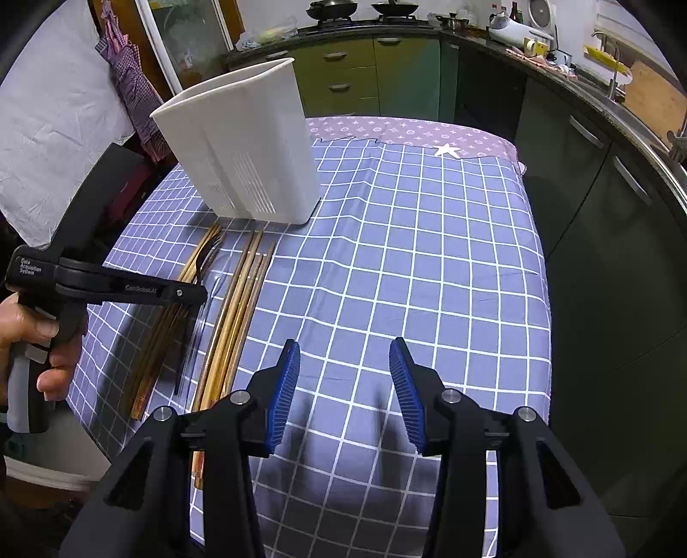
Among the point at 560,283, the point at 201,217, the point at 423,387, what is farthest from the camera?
the point at 560,283

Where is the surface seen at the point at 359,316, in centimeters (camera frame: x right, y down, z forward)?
(1.4, 2.6, 20.7)

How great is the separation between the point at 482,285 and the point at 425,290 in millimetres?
52

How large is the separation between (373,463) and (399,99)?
1.822 meters

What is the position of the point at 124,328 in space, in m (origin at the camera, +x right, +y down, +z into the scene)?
(-0.262, 0.054, 0.236)

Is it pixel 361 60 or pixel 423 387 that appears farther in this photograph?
pixel 361 60

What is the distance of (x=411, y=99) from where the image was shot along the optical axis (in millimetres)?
1362

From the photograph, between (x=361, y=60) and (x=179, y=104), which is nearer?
(x=179, y=104)

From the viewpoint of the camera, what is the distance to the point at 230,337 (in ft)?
0.690

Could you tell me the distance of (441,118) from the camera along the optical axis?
140.7 centimetres

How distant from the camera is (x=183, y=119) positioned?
0.165 metres

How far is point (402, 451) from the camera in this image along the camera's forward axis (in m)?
0.150

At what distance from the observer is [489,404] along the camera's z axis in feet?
0.508

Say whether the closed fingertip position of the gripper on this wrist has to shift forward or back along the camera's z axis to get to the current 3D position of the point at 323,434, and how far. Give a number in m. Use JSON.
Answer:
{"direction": "forward", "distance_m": 0.035}

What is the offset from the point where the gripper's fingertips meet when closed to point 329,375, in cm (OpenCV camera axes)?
(-0.9, 3.1, 5.7)

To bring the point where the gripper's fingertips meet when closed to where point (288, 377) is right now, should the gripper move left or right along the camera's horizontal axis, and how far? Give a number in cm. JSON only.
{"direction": "left", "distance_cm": 2.2}

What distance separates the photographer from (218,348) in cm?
20.5

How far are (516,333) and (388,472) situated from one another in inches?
5.67

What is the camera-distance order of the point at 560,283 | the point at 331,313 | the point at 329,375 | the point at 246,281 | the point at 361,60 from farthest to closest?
the point at 361,60, the point at 560,283, the point at 246,281, the point at 331,313, the point at 329,375

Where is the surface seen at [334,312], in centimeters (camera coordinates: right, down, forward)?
(-0.6, 2.3, 21.2)

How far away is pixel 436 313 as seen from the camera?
198 mm

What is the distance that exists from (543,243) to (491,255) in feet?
2.282

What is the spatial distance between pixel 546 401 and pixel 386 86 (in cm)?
174.5

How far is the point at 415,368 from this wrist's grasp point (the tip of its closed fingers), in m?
0.045

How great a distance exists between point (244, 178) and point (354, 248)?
12.4 cm

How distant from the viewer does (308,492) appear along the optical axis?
0.464 feet

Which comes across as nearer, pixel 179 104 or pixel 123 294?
pixel 123 294
